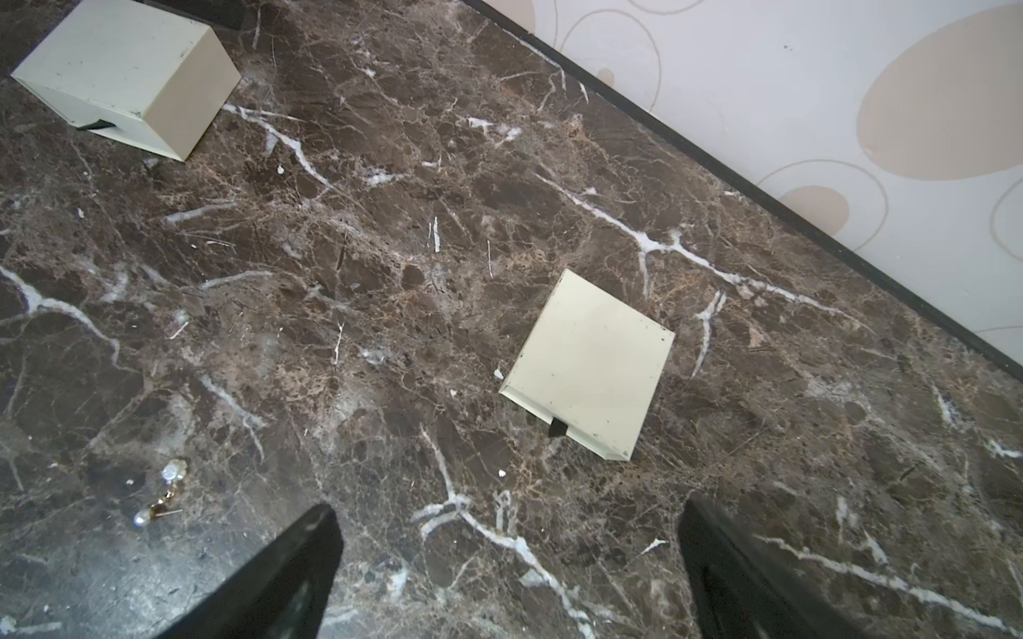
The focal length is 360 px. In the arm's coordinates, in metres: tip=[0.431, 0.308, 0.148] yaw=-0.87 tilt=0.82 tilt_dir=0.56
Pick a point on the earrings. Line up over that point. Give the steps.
Earrings: at (163, 492)
Where the gripper would land: (481, 485)
Offset right in the image ≈ -0.173 m
Offset up in the image ≈ -0.003 m
Image right, in the arm's axes = (cos(yaw), sin(yaw)) = (cos(-0.87), sin(-0.87)) = (0.645, -0.764)
Image up, in the arm's axes = (-sin(yaw), cos(yaw)) = (0.764, 0.645)
Move = offset right × image right + offset up × image up = -0.173 × (0.645, -0.764) + (-0.003) × (0.764, 0.645) = (-0.114, 0.130) m
Goal = tip + move = (0.431, 0.308) + (-0.114, 0.130) = (0.317, 0.438) m
Distance to move = √((-0.114)² + 0.130²) = 0.173 m
Already lined up (within 0.02 m)? 0.173 ≥ 0.02, so no
